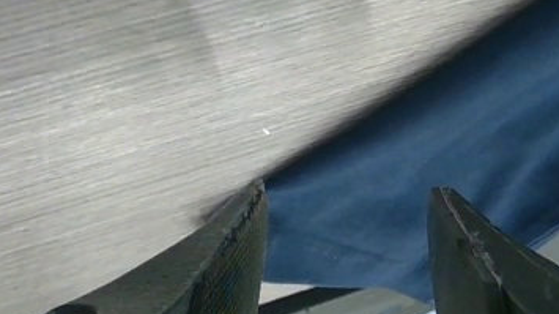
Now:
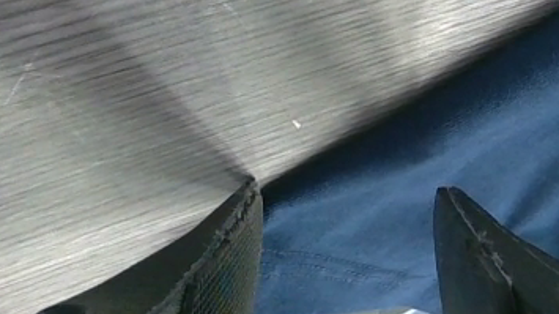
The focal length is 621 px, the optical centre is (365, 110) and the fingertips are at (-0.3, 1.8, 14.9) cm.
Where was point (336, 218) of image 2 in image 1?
[324, 202]
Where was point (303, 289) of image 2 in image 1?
[296, 260]
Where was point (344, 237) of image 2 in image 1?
[329, 220]
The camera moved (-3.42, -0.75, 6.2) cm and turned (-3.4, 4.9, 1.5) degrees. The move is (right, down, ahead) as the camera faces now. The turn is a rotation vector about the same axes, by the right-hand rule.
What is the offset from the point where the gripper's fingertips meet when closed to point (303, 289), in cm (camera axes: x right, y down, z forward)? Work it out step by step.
Same point in image 1: (296, 260)
Lens distortion: small
Without the rotation = (296, 260) rotated by (3.4, -4.9, -1.5) degrees = (246, 226)
Parallax in y = 226 - 289 = -63 px
Pixels from centre = 226 - 110 = 116 px
Depth = (focal length * move down - pixels from centre * move ahead) / parallax = (621 * (-0.75) - 116 * 6.2) / (-63) = (-465.75 - 719.2) / (-63) = -1184.95 / (-63) = 18.8 cm
Right of the camera = (x - centre x) * depth / focal length = (303 - 365) * 18.8 / 621 = -1.9 cm
Down from the camera = (y - centre y) * depth / focal length = (289 - 110) * 18.8 / 621 = 5.4 cm
Offset = (right, down, depth) - fingertips = (-1.9, 5.4, 18.8) - (-0.3, 1.8, 14.9) = (-1.6, 3.6, 3.9) cm
Would the fingertips close on that exact spot? no
